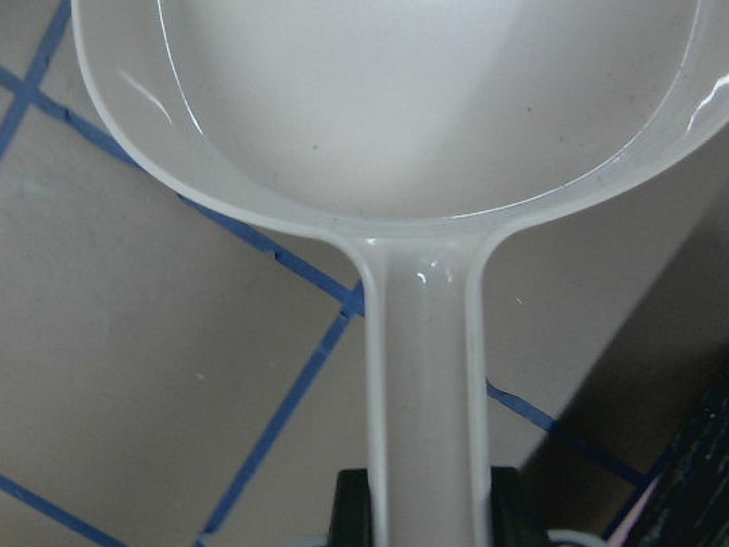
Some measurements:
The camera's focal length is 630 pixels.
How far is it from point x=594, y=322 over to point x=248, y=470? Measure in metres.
About 0.255m.
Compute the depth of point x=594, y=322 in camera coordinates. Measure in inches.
About 16.0in.
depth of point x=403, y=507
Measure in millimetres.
About 143mm.
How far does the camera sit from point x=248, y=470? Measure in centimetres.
About 43.3cm.
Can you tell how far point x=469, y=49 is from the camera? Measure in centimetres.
About 22.8cm.
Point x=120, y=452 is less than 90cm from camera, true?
Yes.
